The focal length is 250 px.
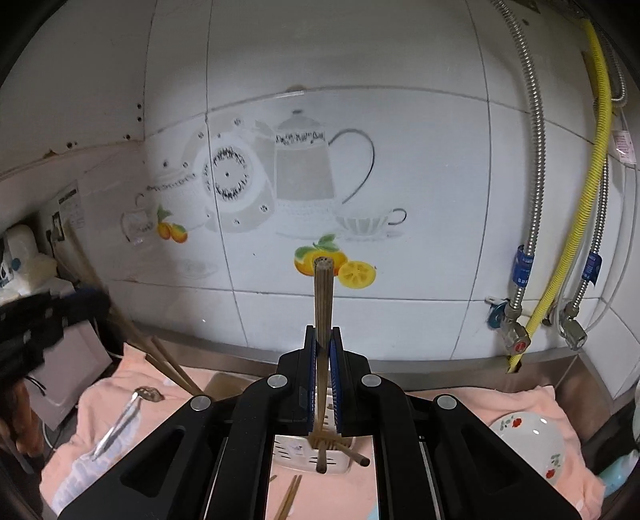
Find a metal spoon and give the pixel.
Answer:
(120,424)

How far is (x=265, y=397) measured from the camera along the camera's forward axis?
71 millimetres

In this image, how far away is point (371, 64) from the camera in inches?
7.23

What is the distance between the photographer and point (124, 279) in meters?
0.39

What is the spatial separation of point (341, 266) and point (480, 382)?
0.978 ft

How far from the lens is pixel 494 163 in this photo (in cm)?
20.2

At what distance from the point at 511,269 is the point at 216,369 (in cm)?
49.3

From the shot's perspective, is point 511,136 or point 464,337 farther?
point 464,337

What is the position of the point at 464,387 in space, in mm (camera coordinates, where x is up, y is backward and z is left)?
(-183, -310, -229)

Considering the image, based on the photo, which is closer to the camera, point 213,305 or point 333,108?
point 333,108

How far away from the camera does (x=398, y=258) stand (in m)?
0.28

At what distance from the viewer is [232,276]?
33.0 cm

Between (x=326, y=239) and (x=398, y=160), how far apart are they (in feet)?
0.39

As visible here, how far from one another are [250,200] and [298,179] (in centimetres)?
6.4

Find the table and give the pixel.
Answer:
(532, 394)

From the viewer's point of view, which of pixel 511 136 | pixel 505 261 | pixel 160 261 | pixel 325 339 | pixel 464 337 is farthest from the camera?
pixel 160 261

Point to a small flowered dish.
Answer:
(532, 446)

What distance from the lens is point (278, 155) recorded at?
0.25 m

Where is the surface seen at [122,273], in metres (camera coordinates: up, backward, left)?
(-0.003, -0.387, 0.405)

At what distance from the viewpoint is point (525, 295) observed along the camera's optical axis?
0.841 ft

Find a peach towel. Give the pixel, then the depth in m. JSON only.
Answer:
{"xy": [488, 405], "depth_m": 0.295}

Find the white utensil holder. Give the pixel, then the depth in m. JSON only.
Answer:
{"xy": [308, 460], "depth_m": 0.254}
